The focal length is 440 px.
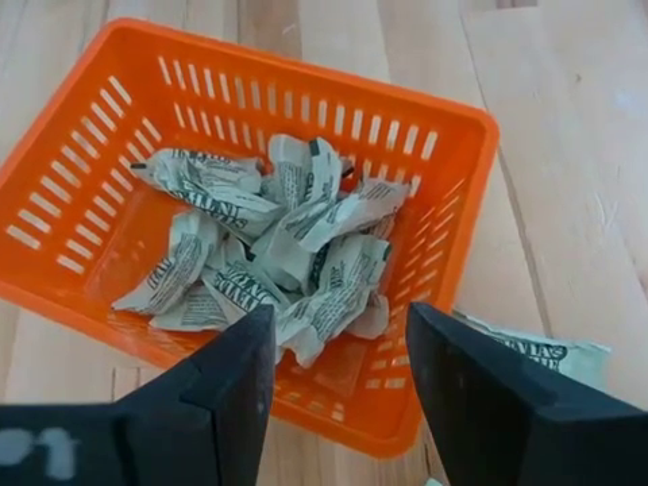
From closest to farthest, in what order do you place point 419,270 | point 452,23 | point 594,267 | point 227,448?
point 227,448 → point 419,270 → point 594,267 → point 452,23

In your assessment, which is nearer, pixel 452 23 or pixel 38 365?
pixel 38 365

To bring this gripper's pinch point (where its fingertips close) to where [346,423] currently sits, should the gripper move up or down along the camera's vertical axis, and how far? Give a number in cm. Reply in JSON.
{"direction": "down", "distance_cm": 2.9}

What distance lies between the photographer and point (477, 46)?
0.769 ft

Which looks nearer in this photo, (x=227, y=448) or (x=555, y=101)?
(x=227, y=448)

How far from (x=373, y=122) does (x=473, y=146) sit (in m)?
0.037

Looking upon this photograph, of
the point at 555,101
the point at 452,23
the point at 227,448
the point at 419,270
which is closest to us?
the point at 227,448

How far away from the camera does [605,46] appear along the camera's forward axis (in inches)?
9.18

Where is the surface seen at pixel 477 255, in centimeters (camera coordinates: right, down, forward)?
(6.5, 0.6, 19.0)

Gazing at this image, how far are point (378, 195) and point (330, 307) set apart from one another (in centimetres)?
5.0

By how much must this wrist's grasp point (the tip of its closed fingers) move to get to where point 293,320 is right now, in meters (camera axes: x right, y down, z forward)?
(-0.016, 0.006, 0.039)

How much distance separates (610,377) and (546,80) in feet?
0.475

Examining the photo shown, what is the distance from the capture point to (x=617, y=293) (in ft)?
0.601

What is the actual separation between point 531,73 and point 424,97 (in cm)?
11.1

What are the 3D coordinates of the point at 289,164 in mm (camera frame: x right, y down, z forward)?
(-14, -32, 176)

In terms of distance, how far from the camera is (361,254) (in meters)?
0.156

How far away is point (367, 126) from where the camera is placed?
166mm

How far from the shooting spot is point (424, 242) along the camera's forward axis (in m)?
0.167

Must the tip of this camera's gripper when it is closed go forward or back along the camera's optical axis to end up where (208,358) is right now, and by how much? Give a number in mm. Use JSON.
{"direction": "back", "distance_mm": 37}

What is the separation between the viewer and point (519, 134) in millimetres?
213

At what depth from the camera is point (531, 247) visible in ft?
0.627

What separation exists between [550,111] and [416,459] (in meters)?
0.173

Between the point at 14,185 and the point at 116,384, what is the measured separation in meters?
0.084

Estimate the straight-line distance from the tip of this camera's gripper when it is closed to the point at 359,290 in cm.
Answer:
4.3

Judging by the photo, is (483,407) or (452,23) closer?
(483,407)

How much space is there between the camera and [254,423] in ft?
0.262

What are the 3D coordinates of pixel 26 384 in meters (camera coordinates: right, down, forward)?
(-0.121, 0.058, 0.171)
